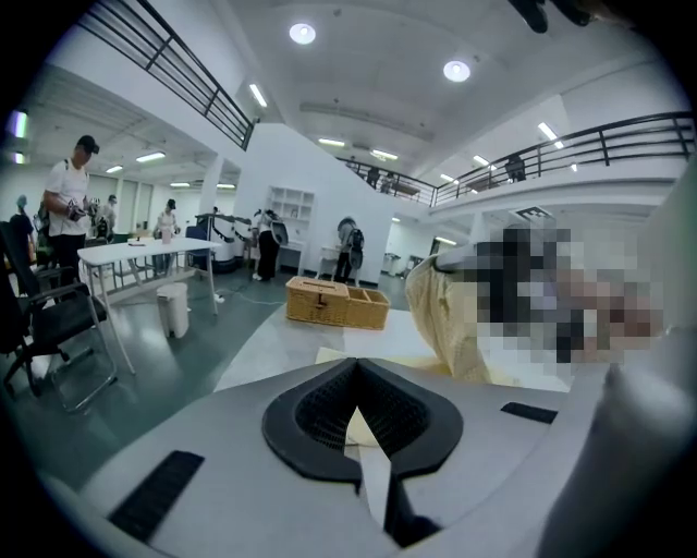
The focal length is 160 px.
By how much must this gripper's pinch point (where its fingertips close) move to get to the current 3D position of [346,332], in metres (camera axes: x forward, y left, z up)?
(0.333, 0.029, -0.102)

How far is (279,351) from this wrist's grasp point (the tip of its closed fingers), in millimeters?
278

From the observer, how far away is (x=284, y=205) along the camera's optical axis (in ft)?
11.207

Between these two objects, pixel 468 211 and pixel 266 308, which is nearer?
pixel 266 308

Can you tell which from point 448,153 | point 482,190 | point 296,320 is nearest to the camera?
point 296,320

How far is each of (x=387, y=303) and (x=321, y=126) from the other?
333.72 inches

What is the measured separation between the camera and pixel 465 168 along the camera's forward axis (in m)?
5.509

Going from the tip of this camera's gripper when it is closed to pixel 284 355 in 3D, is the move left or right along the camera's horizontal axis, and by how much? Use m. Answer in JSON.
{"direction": "left", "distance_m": 0.150}

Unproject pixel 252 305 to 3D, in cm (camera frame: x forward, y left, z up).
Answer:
(186.2, 128.7, -36.0)

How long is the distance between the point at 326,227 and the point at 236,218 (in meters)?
1.942

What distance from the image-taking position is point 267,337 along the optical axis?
0.342m

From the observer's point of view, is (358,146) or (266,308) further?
(358,146)

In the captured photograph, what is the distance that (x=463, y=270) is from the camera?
190 mm

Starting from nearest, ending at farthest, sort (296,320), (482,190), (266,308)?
(296,320)
(266,308)
(482,190)

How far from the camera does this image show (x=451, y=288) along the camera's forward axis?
0.632 ft

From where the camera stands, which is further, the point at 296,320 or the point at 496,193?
the point at 496,193

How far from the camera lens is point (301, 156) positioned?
3.257m

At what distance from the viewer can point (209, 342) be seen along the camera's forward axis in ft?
3.545

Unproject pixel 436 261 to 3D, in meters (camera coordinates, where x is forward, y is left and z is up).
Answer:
(0.214, -0.113, 0.022)

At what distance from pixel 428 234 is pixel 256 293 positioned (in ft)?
21.587

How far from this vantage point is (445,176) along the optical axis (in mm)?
6691

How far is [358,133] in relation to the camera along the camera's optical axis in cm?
577.4

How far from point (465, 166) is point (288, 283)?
8381 mm

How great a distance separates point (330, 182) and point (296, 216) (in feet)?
3.638

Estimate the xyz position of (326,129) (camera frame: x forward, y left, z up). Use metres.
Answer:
(5.720, 1.241, 6.491)

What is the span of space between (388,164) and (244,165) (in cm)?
659.8

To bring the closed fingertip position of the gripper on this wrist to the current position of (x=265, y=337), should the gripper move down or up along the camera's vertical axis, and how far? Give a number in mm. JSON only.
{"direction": "down", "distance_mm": 86}
